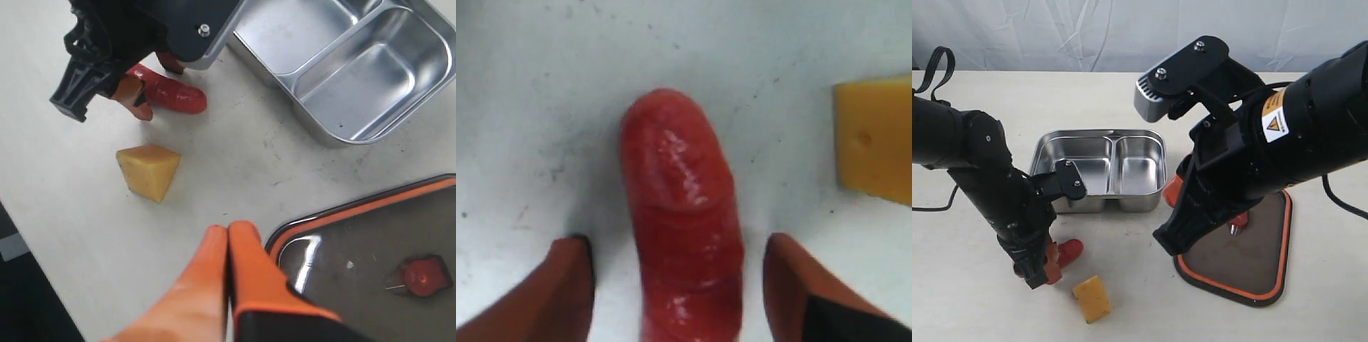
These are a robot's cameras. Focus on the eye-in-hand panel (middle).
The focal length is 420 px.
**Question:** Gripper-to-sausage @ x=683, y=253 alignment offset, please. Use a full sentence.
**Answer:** Before approaching the sausage @ x=683, y=253, the arm must first move 1 mm to the right and 15 mm up.

